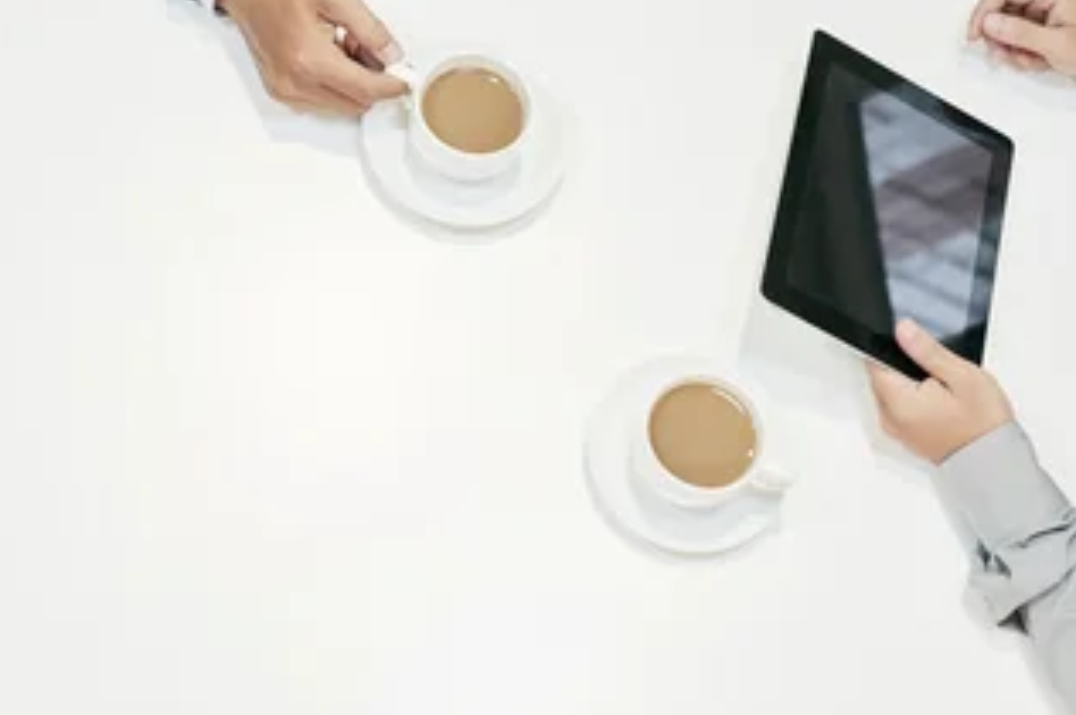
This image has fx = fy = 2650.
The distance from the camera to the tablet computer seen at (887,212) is one hundred ninety-six centimetres.
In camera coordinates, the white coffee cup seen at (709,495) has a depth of one hundred eighty-five centimetres.
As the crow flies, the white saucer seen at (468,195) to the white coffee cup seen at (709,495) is twenty-nine centimetres.
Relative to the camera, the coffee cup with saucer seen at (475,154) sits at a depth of one hundred ninety-four centimetres.
